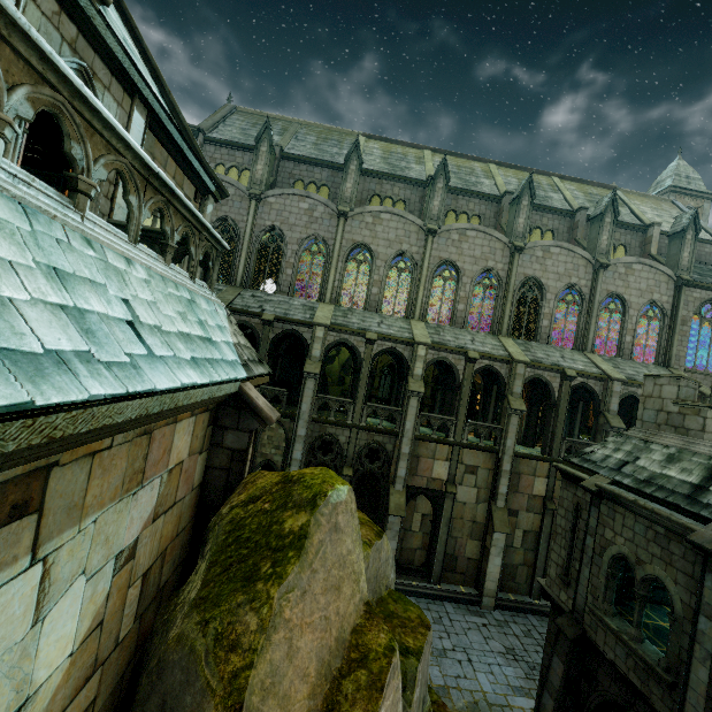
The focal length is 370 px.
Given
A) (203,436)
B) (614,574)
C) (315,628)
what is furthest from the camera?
(614,574)

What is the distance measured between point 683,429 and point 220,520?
12.5 m

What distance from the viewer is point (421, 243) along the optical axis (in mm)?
25085

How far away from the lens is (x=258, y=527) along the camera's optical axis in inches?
183

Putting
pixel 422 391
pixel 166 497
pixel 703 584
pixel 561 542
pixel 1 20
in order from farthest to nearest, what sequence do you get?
1. pixel 422 391
2. pixel 561 542
3. pixel 703 584
4. pixel 166 497
5. pixel 1 20

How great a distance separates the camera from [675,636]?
8.26 m

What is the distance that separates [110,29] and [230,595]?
9.00m

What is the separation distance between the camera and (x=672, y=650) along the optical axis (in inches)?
326

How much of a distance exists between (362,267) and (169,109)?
2914cm

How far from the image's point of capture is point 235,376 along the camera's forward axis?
18.9ft

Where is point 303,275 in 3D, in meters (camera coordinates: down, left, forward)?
(-8.92, 5.86, 40.60)

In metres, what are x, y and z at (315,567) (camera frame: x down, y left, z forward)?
(2.44, 0.47, 4.25)

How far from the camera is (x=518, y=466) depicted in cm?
2189

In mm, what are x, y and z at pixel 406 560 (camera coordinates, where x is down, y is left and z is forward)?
(11880, -2928, 21361)

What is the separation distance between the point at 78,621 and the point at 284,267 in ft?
75.0

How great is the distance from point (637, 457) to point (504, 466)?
35.4 feet

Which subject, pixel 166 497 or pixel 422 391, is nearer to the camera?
pixel 166 497

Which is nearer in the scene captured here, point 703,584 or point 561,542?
point 703,584

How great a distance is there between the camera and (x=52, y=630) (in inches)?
116

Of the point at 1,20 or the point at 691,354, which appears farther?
the point at 691,354

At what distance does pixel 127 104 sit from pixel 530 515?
25.4 meters

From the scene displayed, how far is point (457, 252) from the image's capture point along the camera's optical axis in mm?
25205

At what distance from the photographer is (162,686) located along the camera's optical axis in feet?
11.7
